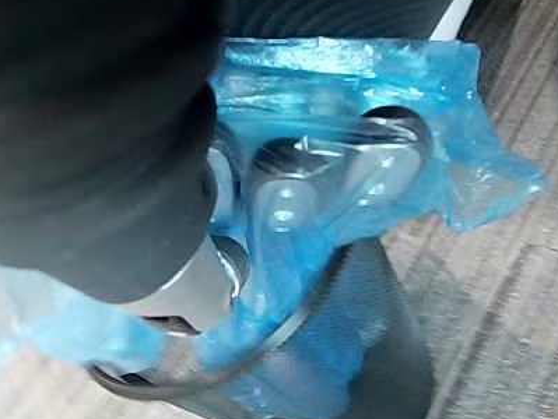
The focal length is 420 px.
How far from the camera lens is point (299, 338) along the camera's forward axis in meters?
0.156

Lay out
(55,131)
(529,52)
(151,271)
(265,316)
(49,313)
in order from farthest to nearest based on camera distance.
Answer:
1. (529,52)
2. (265,316)
3. (49,313)
4. (151,271)
5. (55,131)

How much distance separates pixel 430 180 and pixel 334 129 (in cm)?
4.0

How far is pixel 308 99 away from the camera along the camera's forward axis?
0.106m

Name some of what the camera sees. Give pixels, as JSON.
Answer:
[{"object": "round black mesh bin", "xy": [375, 393]}]

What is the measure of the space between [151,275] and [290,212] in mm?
47

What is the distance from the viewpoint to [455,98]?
0.387ft

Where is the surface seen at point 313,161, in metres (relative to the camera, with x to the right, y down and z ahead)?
(0.009, -0.013, 0.109)

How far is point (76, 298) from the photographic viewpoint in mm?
110

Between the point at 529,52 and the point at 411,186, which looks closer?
the point at 411,186

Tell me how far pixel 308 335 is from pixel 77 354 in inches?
3.15

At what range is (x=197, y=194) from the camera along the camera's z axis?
7.5 centimetres

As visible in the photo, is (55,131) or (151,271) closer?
(55,131)

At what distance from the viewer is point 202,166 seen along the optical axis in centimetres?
7.1

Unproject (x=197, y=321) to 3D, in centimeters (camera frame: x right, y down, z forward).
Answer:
(-1.9, 2.6, 9.8)

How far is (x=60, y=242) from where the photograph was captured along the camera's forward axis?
0.061 metres

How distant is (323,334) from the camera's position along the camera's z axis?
0.548ft

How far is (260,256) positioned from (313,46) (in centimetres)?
5.8
